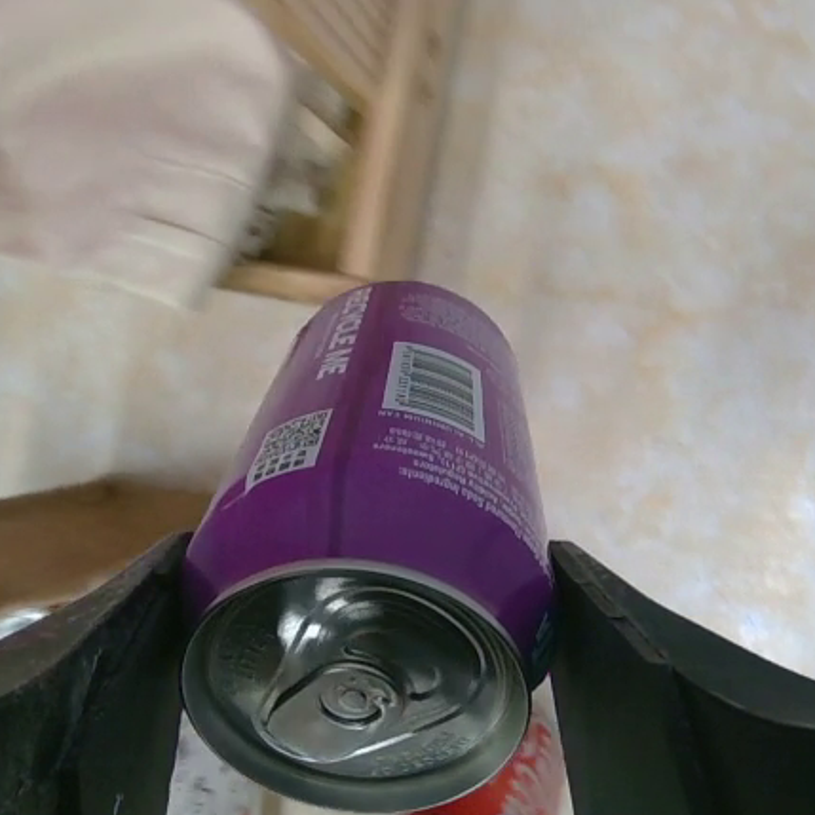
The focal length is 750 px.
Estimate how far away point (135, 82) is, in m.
0.345
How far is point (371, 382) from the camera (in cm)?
13.6
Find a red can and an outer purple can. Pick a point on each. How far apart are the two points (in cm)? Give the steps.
Red can: at (510, 812), depth ≈ 29.7 cm
Outer purple can: at (405, 489), depth ≈ 11.0 cm
Difference across the image ≈ 14.9 cm
Depth difference = 29.7 - 11.0 = 18.7 cm
Straight-line distance = √(difference across the image² + depth difference²) = √(14.9² + 18.7²) = 23.9 cm
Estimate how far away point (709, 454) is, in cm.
35.3
